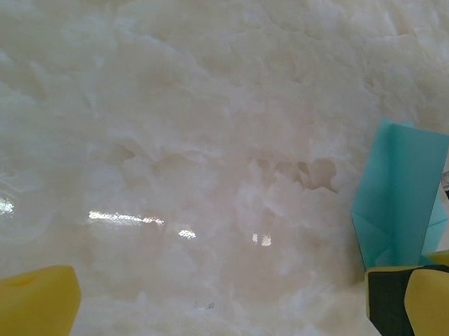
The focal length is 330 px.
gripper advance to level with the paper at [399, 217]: 167 millimetres
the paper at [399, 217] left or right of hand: Right
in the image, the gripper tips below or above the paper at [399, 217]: Below
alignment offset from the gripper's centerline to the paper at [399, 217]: Right 136 millimetres / down 95 millimetres
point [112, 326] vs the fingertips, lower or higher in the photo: Lower
